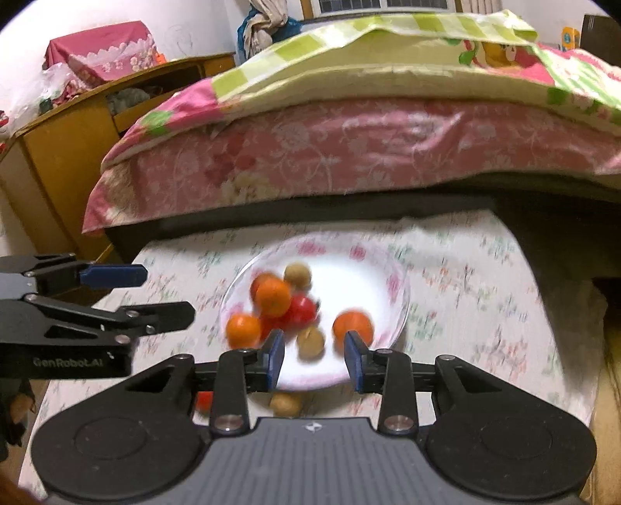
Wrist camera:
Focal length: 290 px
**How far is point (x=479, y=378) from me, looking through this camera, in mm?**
71

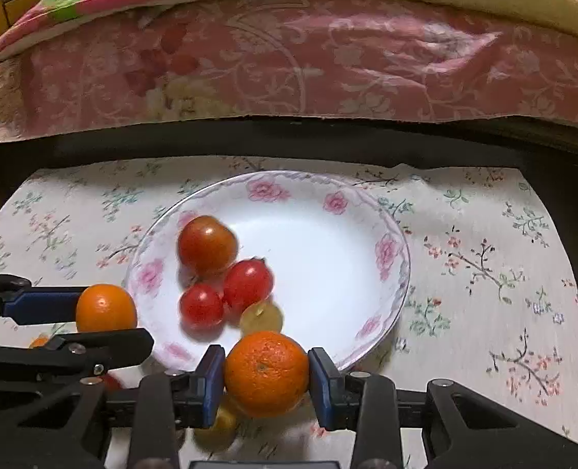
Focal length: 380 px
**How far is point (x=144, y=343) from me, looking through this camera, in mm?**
158

